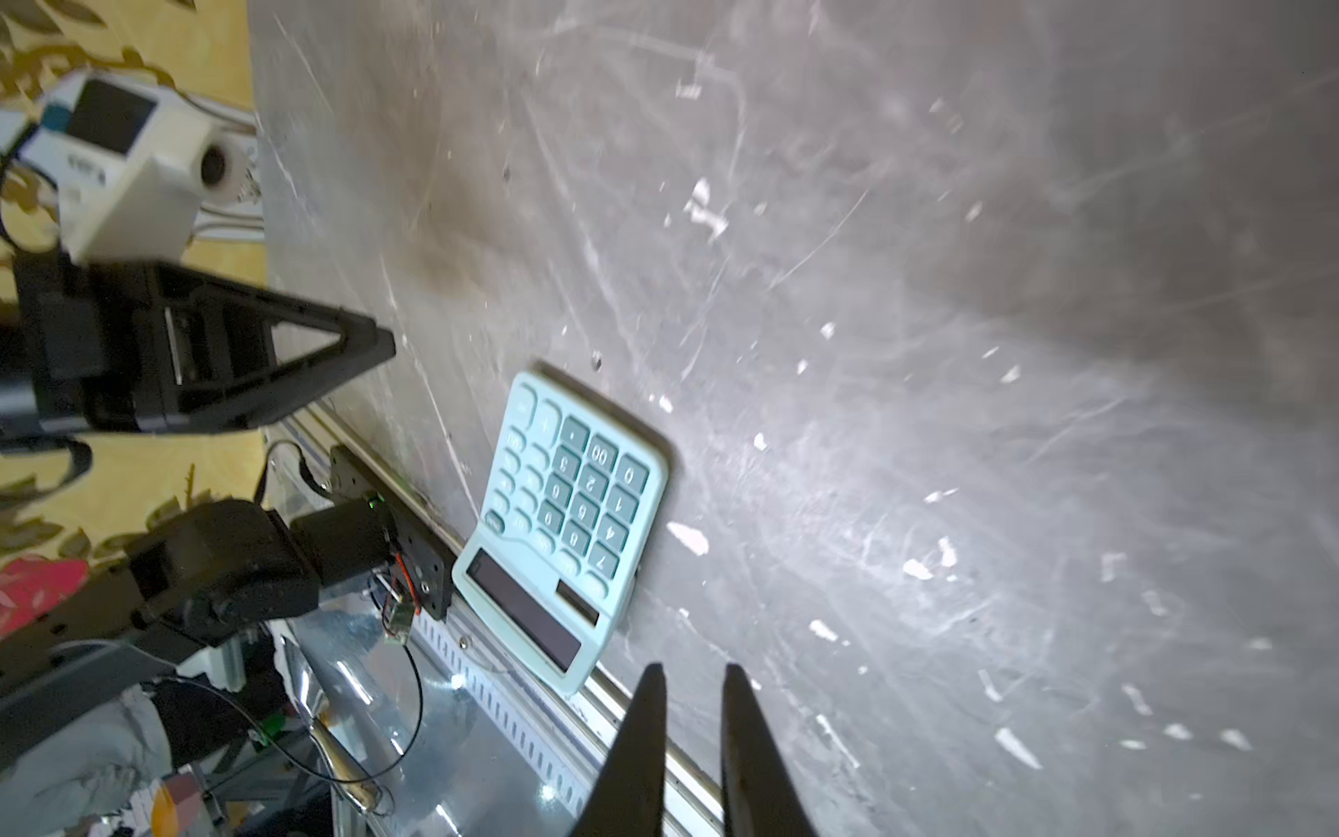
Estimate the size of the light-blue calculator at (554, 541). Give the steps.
Real size ≈ 15.3 cm
Edges: (517, 656), (597, 409)
Apparent size = √((597 - 517)² + (656 - 409)²) = 260 px
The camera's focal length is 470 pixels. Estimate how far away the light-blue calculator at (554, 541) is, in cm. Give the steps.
Distance from the camera = focal length × real size / apparent size = 470 × 15.3 / 260 = 27.7 cm
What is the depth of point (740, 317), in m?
0.21
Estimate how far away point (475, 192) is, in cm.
30.1
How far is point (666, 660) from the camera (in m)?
0.28
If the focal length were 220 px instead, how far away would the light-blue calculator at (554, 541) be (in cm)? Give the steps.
Distance from the camera = focal length × real size / apparent size = 220 × 15.3 / 260 = 12.9 cm
